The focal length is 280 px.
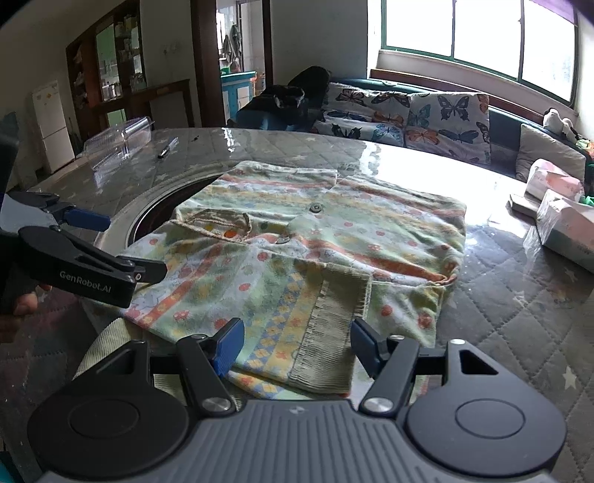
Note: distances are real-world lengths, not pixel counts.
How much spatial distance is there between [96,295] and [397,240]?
0.810 feet

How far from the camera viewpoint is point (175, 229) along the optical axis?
0.262 metres

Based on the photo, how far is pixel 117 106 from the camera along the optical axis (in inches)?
76.81

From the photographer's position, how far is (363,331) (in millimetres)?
113

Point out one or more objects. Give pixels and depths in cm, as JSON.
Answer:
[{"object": "ribbed sleeve cuff", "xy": [334, 334], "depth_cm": 16.9}]

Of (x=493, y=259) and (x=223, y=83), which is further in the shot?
(x=223, y=83)

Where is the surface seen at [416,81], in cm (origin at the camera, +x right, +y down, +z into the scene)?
(94.1, -138.6, 170.3)

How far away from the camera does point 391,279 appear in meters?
0.205

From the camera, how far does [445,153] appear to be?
55.30 inches

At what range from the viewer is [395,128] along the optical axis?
1504 mm

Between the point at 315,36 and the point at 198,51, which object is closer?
the point at 315,36

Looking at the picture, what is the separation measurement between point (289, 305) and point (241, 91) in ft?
11.867

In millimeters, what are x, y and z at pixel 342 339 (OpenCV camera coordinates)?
(28, 51, 166)

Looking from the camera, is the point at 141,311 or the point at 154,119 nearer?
the point at 141,311

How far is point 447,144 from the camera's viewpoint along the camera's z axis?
4.594 ft

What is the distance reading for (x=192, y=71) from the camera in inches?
82.35

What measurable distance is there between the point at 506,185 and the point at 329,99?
5.201 feet

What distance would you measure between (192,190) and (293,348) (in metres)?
0.288
